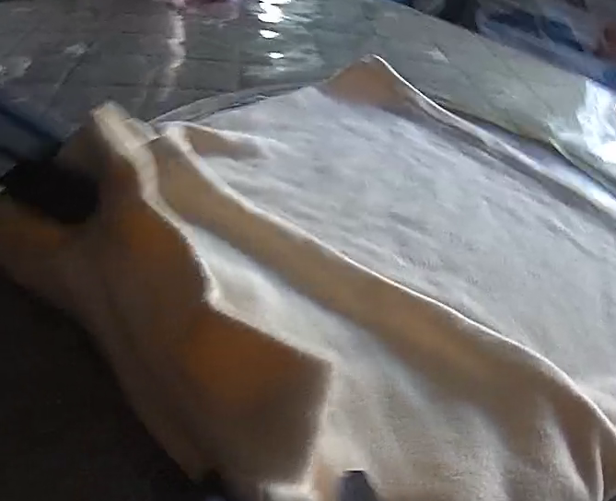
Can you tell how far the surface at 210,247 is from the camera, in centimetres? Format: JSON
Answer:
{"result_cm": 26}
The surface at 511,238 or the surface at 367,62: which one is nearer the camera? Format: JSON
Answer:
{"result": "surface at 511,238"}
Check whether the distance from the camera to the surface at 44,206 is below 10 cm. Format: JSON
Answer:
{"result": false}
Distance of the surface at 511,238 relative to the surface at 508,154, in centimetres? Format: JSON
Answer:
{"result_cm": 9}
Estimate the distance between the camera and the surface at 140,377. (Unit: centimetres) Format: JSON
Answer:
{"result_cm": 19}
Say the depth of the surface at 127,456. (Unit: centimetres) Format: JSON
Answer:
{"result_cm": 18}
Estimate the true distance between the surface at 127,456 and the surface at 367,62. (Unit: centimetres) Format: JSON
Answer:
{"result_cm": 33}
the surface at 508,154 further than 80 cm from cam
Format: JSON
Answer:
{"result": false}
